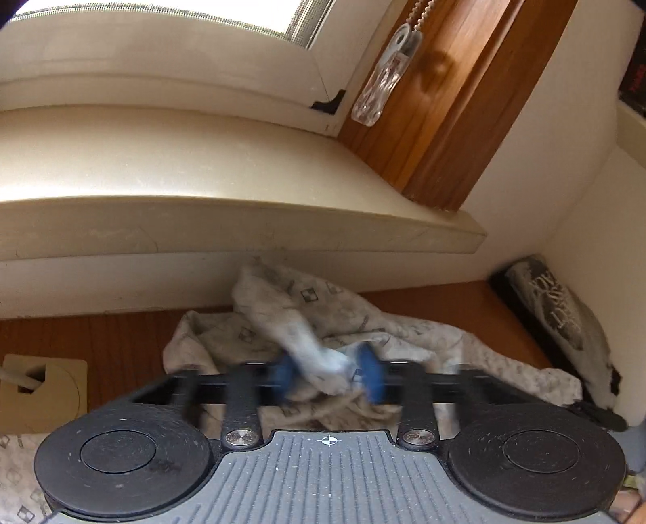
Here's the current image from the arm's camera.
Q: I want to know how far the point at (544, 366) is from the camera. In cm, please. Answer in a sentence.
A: From the viewpoint of this photo, the point at (544, 366) is 37.4 cm away.
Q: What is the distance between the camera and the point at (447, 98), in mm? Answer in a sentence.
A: The depth of the point at (447, 98) is 169 mm.
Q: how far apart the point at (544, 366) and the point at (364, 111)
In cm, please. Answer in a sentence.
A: The actual distance between the point at (544, 366) and the point at (364, 111) is close to 44.1 cm.
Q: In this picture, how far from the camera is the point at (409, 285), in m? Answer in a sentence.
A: Relative to the camera, the point at (409, 285) sits at a depth of 0.346 m.
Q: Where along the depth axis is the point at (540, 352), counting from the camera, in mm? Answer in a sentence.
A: In this image, the depth of the point at (540, 352) is roughly 402 mm.
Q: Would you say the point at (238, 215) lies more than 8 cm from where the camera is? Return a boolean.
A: True
